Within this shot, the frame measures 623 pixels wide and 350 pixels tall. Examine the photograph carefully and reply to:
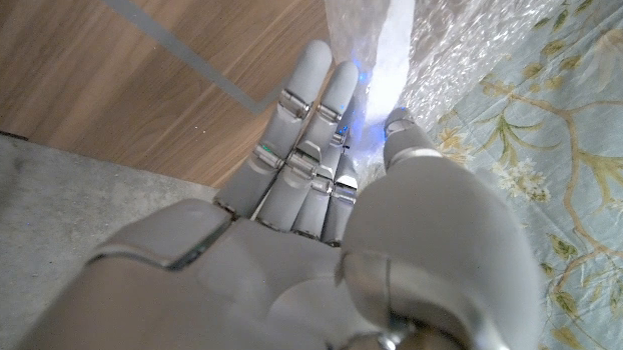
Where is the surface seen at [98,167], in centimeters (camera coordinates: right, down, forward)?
(-33.3, -1.0, 36.1)

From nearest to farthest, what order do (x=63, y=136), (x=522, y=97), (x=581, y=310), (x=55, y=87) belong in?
(x=55, y=87)
(x=63, y=136)
(x=581, y=310)
(x=522, y=97)

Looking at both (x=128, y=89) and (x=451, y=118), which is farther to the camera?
(x=451, y=118)

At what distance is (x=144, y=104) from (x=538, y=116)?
702mm

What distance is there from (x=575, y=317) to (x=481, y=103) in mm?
403

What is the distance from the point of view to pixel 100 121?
326 mm

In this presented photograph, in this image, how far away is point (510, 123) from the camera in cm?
45.9

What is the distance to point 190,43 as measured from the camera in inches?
11.84

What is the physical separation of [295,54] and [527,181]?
1.631 feet

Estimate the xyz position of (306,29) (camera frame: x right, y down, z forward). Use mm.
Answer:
(-6, -209, 357)

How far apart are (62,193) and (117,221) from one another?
0.067m

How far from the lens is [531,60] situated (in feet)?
1.507

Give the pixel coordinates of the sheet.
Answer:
(388, 47)

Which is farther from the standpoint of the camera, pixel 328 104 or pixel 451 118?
pixel 451 118

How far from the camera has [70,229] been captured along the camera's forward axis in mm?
290

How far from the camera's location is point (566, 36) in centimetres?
43.6

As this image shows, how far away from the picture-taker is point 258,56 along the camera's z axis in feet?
1.166

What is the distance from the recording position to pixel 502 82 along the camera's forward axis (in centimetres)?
47.7
